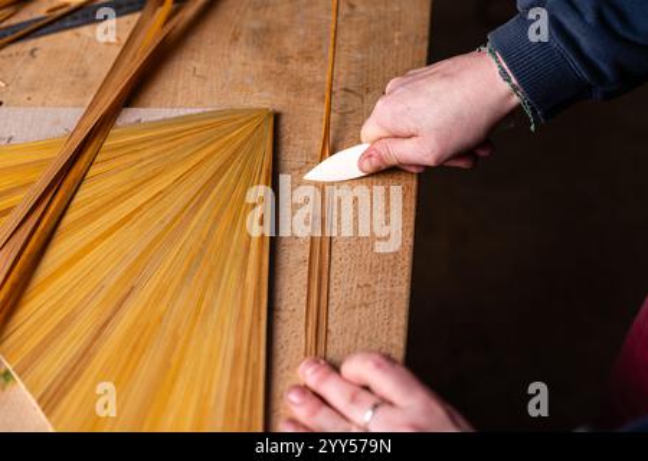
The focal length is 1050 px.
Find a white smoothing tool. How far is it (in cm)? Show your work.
Position in the image: (339, 166)
Edge pixels: (308, 180), (369, 144)
Size in the image = √((369 − 308)² + (180 − 144)²) = 71 px
Actual size ≈ 6.5 cm
Depth = focal length × actual size / size in the image = 1050 × 6.5 / 71 = 96.1 cm
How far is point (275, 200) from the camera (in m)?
0.949
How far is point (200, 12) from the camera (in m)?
1.108
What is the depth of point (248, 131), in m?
0.991
